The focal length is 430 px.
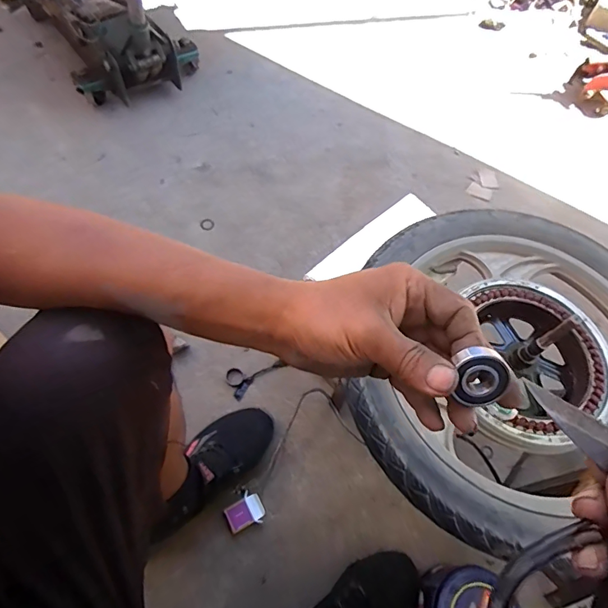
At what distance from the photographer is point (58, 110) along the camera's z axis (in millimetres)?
1111

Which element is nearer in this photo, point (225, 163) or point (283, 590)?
point (283, 590)

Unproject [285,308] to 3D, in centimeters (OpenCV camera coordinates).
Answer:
(-1.1, 0.3, 26.0)

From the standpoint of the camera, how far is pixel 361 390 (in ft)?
1.580

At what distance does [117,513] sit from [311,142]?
96.0 cm

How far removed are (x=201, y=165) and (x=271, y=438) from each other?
2.140 feet

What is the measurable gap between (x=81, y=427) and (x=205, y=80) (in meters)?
1.076

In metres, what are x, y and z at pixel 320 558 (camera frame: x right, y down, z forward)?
(0.026, 0.395, 0.665)

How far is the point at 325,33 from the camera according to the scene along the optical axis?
4.230 feet

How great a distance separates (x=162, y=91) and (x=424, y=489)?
1.091m

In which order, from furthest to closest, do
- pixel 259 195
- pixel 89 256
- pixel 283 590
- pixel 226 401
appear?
pixel 259 195 → pixel 226 401 → pixel 283 590 → pixel 89 256

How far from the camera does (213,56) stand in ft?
3.927

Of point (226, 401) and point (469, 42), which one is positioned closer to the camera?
point (226, 401)

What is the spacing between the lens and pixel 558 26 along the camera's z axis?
1416 mm

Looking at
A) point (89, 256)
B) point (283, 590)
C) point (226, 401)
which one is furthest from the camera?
point (226, 401)

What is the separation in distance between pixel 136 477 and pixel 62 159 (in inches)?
35.81

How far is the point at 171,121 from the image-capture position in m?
1.064

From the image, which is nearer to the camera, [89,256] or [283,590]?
[89,256]

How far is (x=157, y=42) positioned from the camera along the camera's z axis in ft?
3.221

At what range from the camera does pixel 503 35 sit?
137.8cm

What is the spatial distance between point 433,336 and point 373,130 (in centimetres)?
95.3

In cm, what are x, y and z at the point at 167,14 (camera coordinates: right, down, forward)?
(-42.5, -90.4, 134.0)

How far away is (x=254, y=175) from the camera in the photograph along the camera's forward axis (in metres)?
1.021
